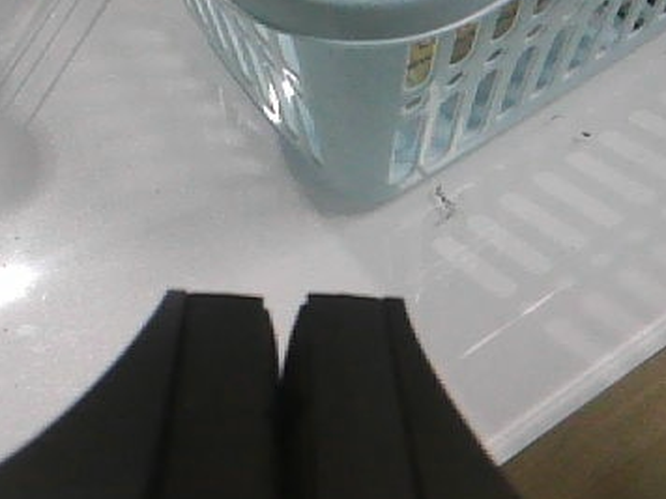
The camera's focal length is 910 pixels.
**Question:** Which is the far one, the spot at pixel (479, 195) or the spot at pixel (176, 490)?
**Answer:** The spot at pixel (479, 195)

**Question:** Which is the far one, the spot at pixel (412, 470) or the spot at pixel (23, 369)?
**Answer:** The spot at pixel (23, 369)

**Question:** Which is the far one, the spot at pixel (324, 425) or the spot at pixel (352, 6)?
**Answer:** The spot at pixel (352, 6)

